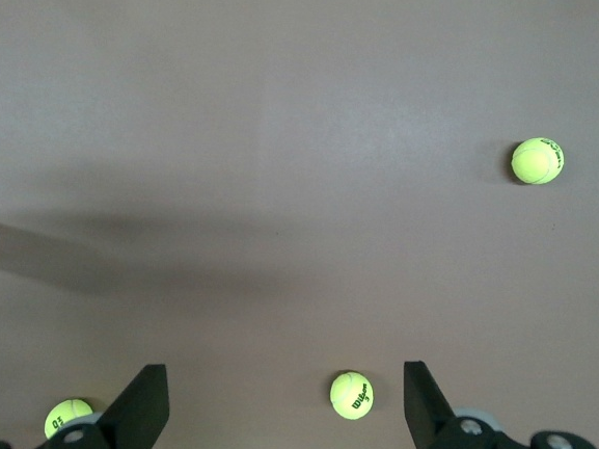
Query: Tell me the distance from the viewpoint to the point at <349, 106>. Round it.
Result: Around 60cm
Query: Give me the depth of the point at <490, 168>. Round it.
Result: Around 60cm
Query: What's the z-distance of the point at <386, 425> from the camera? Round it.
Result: Around 67cm
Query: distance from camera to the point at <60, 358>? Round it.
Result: Around 68cm
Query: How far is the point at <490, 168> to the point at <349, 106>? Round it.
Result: Around 24cm
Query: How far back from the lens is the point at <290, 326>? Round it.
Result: Around 66cm
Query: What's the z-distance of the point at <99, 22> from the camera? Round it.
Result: Around 60cm
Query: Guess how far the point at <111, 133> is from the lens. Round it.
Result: Around 62cm
